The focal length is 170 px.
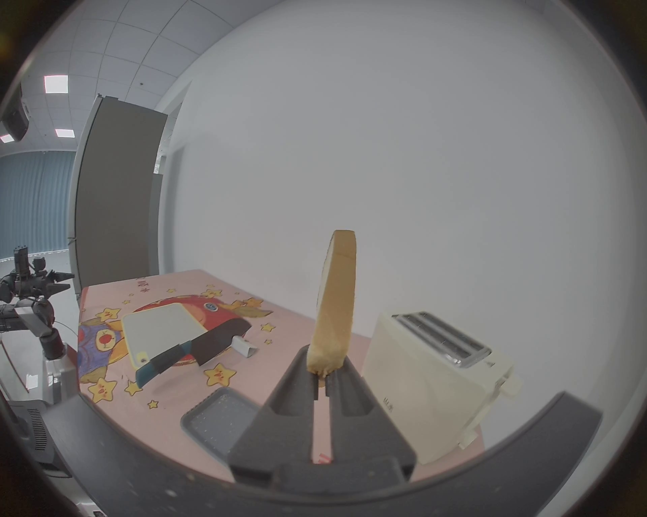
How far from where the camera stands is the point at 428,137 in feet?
1.166

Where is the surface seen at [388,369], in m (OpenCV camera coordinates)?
(0.105, 0.181, 0.244)

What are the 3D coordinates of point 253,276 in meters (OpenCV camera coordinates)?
(-0.268, 0.072, 0.647)

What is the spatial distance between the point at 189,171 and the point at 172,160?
0.460m

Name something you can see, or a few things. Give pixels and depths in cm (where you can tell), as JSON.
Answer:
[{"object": "bread", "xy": [335, 304]}, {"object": "toaster", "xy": [435, 383], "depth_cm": 16.0}]

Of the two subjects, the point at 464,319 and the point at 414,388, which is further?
the point at 464,319

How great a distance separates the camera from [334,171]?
18.83 inches

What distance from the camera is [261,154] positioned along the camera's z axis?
1.923 feet

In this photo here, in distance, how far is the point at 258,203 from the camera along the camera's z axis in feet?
1.994

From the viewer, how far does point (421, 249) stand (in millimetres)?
397

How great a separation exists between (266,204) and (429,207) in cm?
51.5

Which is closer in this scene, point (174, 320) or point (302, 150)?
point (174, 320)

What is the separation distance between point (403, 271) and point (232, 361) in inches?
17.62

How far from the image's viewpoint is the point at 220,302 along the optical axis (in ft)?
1.779

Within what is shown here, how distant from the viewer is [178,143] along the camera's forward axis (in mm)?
961

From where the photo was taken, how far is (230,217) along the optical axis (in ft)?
2.238

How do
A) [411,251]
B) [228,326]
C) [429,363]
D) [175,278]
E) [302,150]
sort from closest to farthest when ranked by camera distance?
[429,363], [228,326], [411,251], [302,150], [175,278]

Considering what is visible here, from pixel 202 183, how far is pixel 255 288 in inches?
25.87
